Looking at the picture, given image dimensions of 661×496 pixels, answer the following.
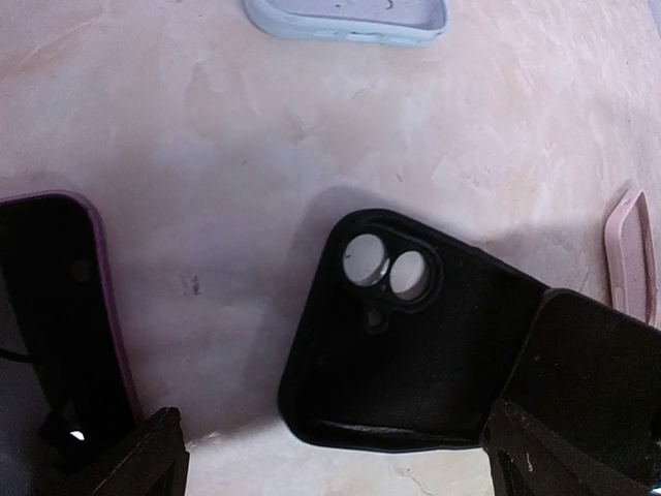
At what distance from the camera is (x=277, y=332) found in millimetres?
108

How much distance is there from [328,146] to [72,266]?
83mm

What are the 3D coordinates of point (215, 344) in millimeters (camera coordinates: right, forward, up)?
(-34, 101, -28)

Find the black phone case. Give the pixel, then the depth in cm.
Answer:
(403,351), 12.1 cm

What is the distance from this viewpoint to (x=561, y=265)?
0.165 meters

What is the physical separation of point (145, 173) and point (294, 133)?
4.6 centimetres

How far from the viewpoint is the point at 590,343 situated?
111 millimetres

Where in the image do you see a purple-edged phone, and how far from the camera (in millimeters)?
(62, 310), 78 millimeters

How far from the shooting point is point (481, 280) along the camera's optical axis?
0.426ft

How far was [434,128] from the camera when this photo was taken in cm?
12.6

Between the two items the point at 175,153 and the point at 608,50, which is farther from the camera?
the point at 608,50

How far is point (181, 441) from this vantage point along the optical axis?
9.2cm

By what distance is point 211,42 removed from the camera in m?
0.094

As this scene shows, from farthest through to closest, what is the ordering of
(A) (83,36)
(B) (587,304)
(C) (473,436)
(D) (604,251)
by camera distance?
1. (D) (604,251)
2. (C) (473,436)
3. (B) (587,304)
4. (A) (83,36)

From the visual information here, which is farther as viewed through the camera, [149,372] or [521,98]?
[521,98]

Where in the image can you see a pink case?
(630, 269)

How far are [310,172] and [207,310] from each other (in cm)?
5.1

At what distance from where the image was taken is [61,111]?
7.9 cm

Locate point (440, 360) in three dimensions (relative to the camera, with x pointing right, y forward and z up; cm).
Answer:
(4.0, 12.7, -4.1)

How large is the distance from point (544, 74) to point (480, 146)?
0.244ft
